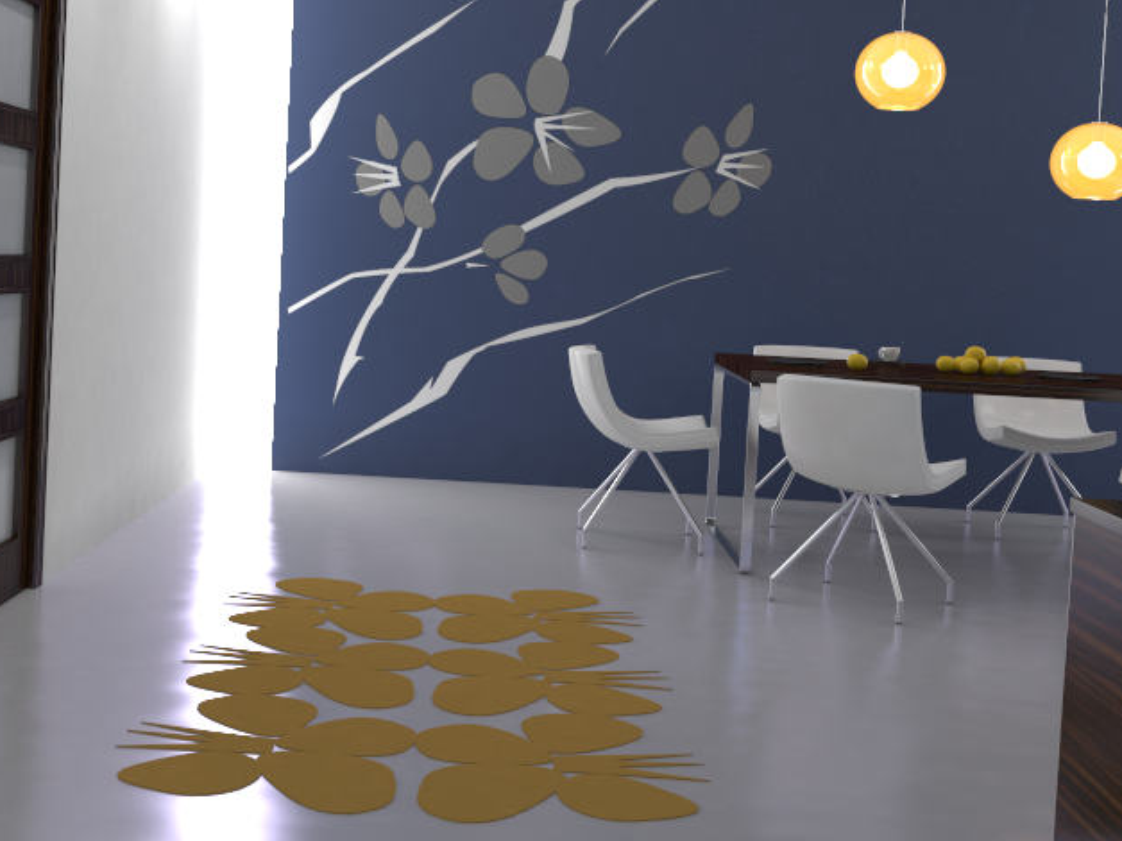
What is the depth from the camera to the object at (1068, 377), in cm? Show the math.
Edge pixels: (1037, 375), (1098, 377)
Real size across the view ≈ 24.9 cm
Size in pixels = √((1098 - 1037)² + (377 - 375)²) = 61 px
Focal length ≈ 1590 px
Distance from the camera = focal length × real size / size in pixels = 1590 × 24.9 / 61 = 649.0 cm
